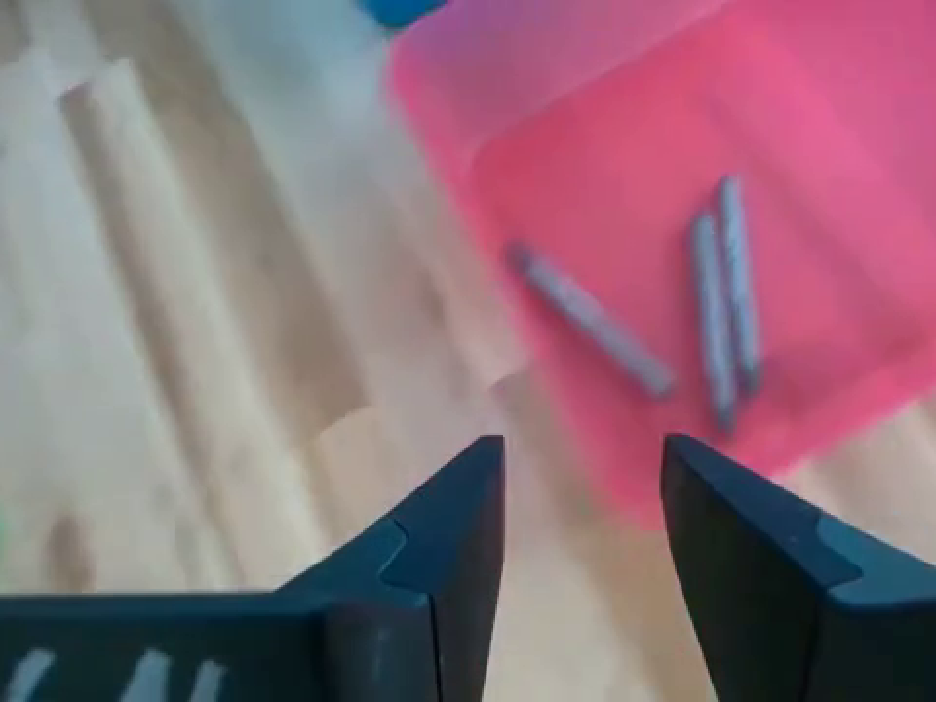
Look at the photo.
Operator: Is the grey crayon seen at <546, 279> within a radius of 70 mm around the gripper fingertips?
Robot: No
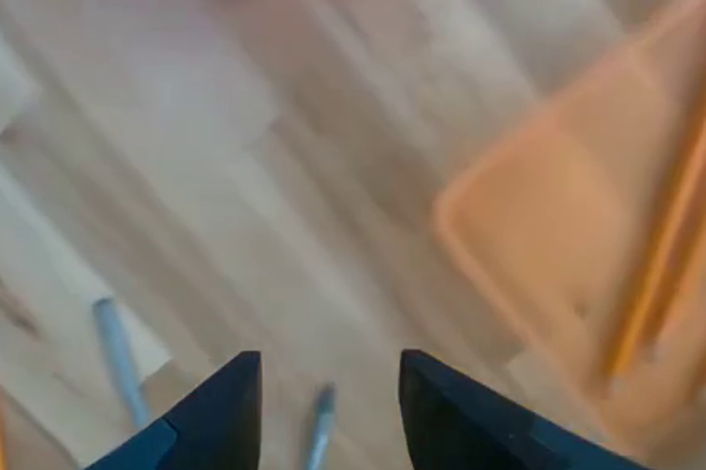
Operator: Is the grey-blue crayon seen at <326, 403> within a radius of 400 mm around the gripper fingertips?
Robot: Yes
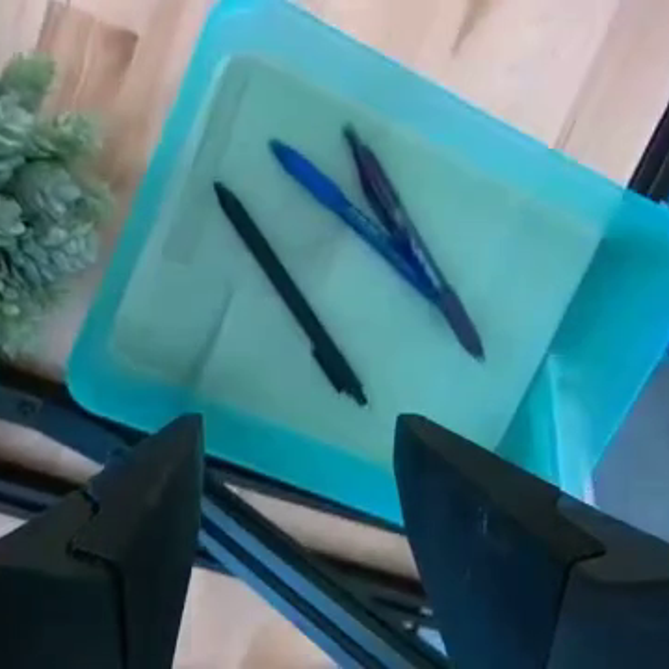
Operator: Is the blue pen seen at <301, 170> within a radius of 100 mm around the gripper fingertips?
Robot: No
